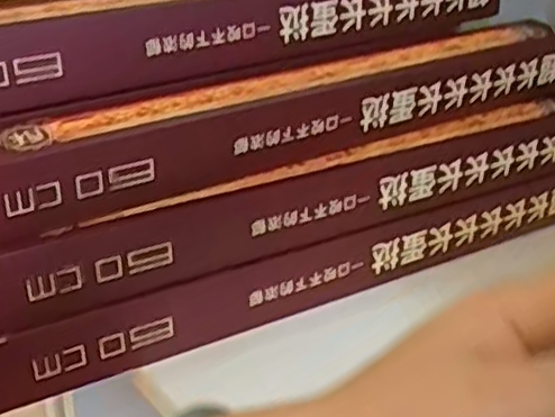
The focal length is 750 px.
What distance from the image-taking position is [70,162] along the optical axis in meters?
0.509

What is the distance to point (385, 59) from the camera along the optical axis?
68.0 centimetres

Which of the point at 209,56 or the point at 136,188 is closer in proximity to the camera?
the point at 136,188

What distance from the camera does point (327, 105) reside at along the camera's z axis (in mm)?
628

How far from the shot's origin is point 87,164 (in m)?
0.517

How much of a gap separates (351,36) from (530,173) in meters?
0.225

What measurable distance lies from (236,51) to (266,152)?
9.8 centimetres

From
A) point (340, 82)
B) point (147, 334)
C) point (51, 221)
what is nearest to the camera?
point (51, 221)

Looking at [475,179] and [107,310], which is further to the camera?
[475,179]

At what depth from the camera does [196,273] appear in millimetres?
584

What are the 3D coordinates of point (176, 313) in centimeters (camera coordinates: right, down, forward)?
(-7.9, 8.2, 58.6)

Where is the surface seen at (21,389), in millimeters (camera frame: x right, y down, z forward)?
(-184, 131, 536)

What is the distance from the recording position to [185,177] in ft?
1.883

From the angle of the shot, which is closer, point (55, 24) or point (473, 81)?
point (55, 24)

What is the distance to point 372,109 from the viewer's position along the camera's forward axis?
0.655 metres

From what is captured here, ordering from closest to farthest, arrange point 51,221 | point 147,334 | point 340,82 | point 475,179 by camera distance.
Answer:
point 51,221 → point 147,334 → point 340,82 → point 475,179

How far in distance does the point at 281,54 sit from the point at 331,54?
5.9 centimetres

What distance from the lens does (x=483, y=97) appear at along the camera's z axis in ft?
2.416

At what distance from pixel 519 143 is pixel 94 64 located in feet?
1.341

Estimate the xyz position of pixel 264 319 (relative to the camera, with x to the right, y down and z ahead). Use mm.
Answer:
(-11, 94, 640)

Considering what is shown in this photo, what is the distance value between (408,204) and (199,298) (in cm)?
21.4

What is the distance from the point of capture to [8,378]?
1.727 feet

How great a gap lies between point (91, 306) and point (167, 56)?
0.209 metres
